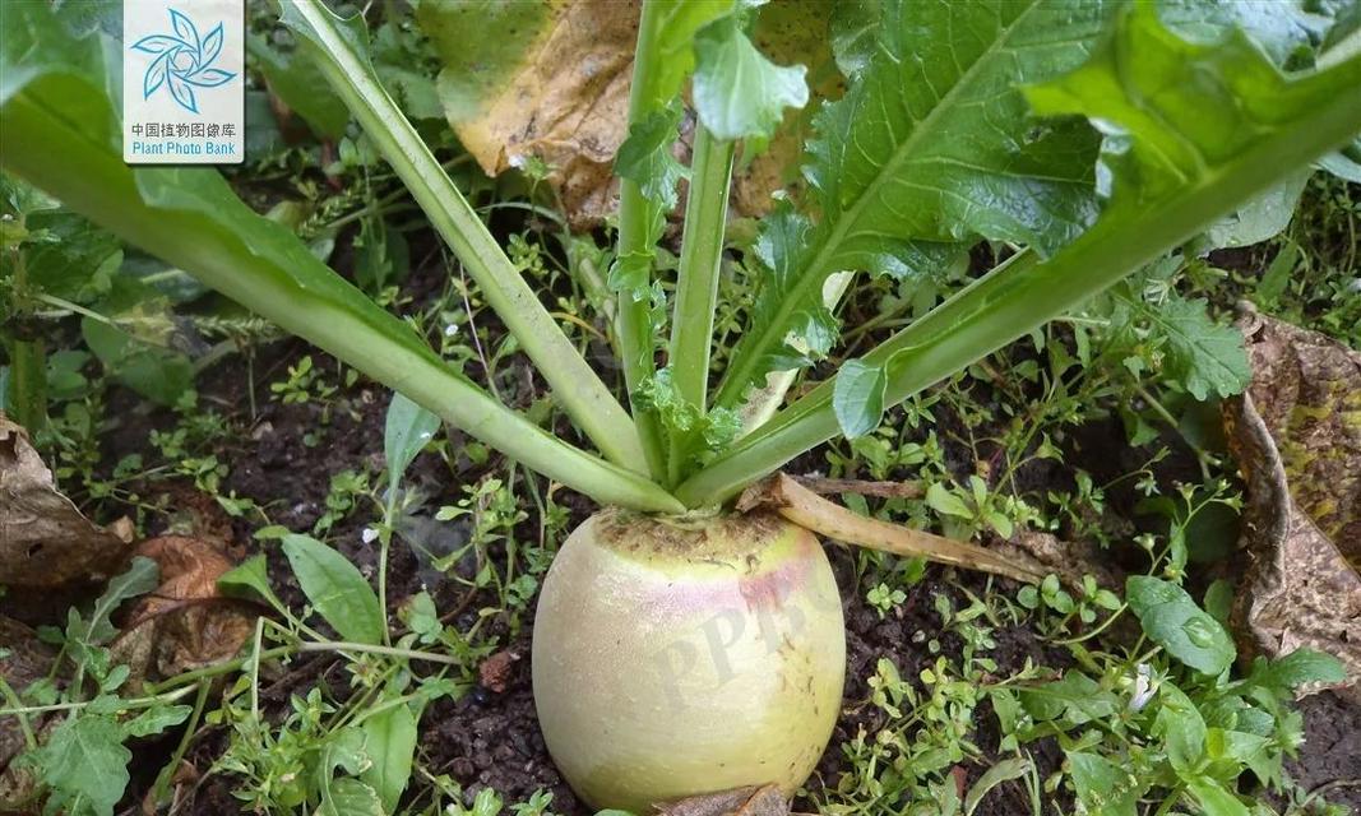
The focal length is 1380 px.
Report the depth value at the plant debris at (882, 531).
[A] 19.4 inches
[B] 34.8 inches
[C] 6.1 inches
[D] 10.9 inches
[A]
How far from the point at (781, 555) is the withered leaf at (184, 612)?
[A] 16.8 inches
[B] 9.1 inches
[B]
How much farther into the scene does the point at (1291, 502) lie than the point at (781, 555)?
[A] 1.8 inches
[B] 2.8 inches
[B]
need distance the point at (1291, 502) to the thick green stem at (699, 278)
[A] 58.0 inches
[B] 9.9 inches
[C] 17.9 inches
[D] 32.2 inches
[B]
I need the actual distance from the point at (801, 216) to the plant debris at (882, 531), not the on-screen one.
[A] 4.6 inches
[B] 1.2 inches
[C] 2.3 inches
[A]
The thick green stem at (699, 278) — depth?
[A] 17.7 inches
[B] 8.2 inches
[C] 12.1 inches
[A]
Give me the range from the camera to the withered leaf at (184, 612).
[A] 28.9 inches
[B] 20.4 inches
[B]
